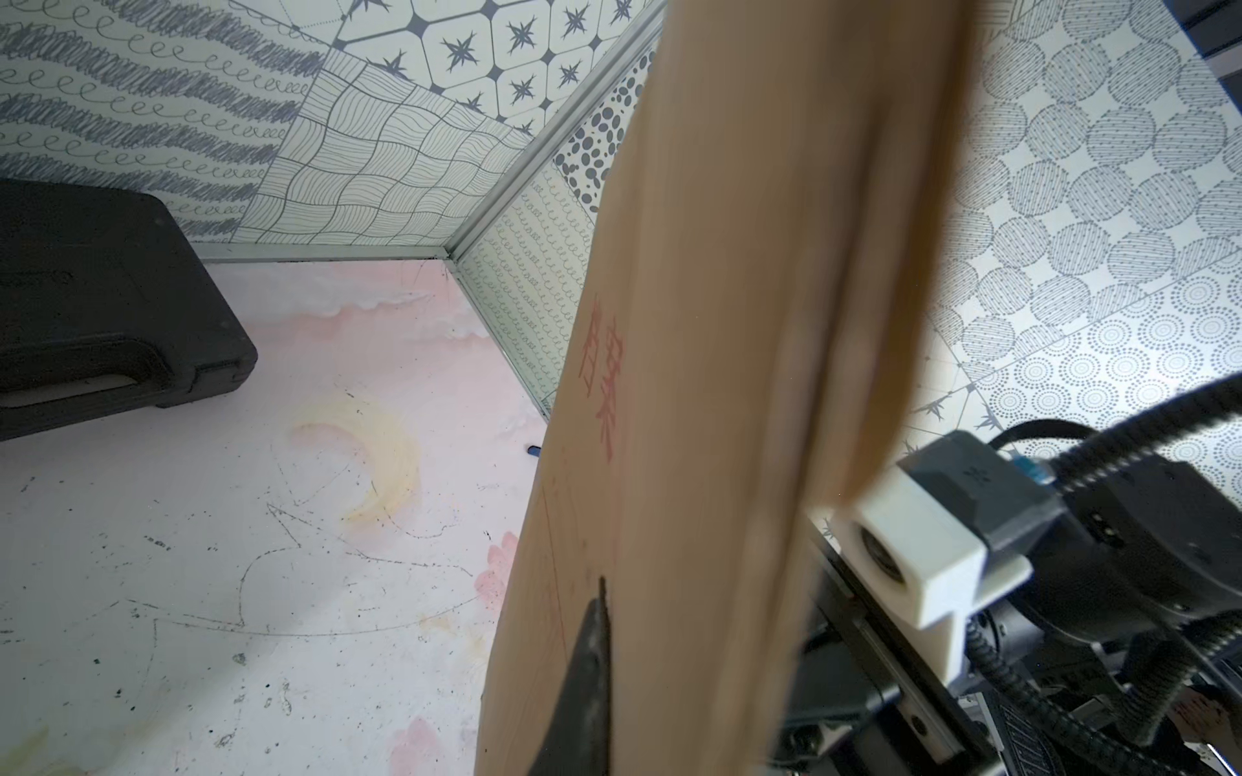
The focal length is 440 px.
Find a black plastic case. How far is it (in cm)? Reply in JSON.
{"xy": [99, 302], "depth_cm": 34.7}
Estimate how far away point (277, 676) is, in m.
0.367
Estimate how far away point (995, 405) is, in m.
0.623
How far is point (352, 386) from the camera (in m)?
0.554
